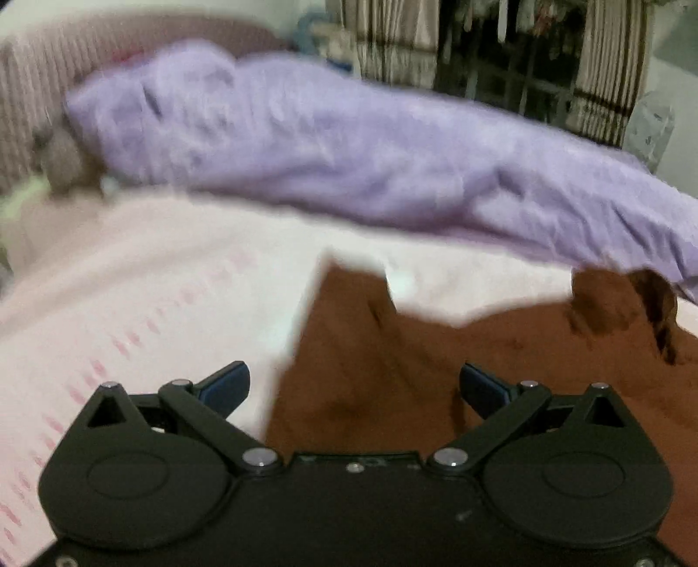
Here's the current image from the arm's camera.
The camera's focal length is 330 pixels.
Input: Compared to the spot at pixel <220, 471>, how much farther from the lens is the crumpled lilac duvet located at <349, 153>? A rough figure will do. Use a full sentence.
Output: The crumpled lilac duvet located at <349, 153> is farther from the camera than the spot at pixel <220, 471> by 333 mm.
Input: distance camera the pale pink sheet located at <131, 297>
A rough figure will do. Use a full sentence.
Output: The pale pink sheet located at <131, 297> has a depth from the camera of 242 mm.
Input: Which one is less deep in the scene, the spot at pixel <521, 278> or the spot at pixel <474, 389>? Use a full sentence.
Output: Of the spot at pixel <474, 389> and the spot at pixel <521, 278>, the one nearer the lens is the spot at pixel <474, 389>.
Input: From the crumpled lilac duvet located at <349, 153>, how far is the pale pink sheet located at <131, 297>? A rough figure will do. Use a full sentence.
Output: The direct distance between the crumpled lilac duvet located at <349, 153> and the pale pink sheet located at <131, 297> works out to 296 mm.
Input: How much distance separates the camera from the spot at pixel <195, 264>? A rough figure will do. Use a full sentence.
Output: The z-distance from the camera to the spot at pixel <195, 264> is 286 mm.
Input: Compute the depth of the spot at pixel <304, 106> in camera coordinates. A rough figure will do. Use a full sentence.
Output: In camera coordinates, the spot at pixel <304, 106> has a depth of 532 mm.
